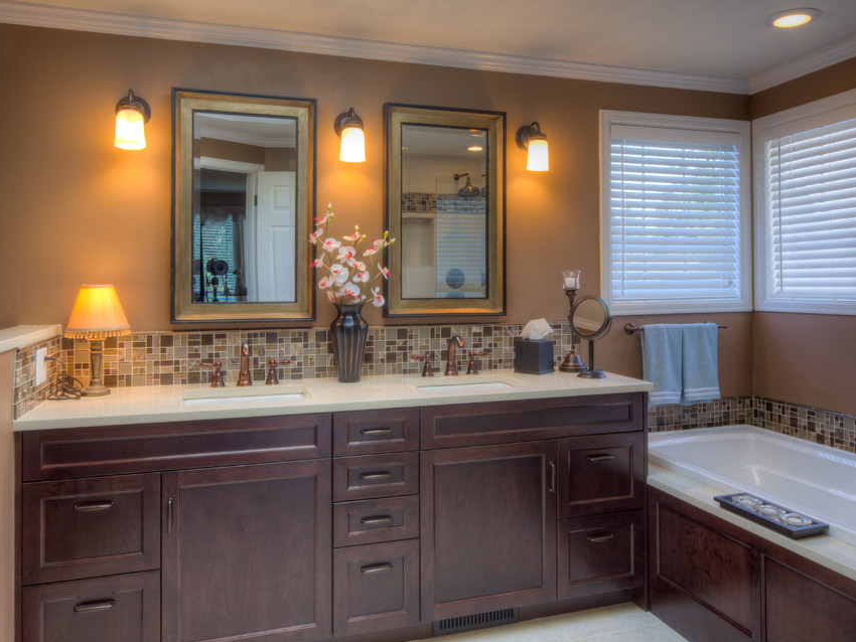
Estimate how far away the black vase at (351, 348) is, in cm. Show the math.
Endpoints: (348, 304), (348, 382)
Real size ~ 33.4 cm
Apparent size = 382 - 304 = 78 px
Focal length ~ 630 px
Depth = focal length * real size / apparent size = 630 * 33.4 / 78 = 269.8 cm
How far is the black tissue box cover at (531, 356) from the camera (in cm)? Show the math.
Endpoints: (514, 358), (554, 358)
Real size ~ 18.7 cm
Apparent size = 554 - 514 = 40 px
Depth = focal length * real size / apparent size = 630 * 18.7 / 40 = 294.5 cm
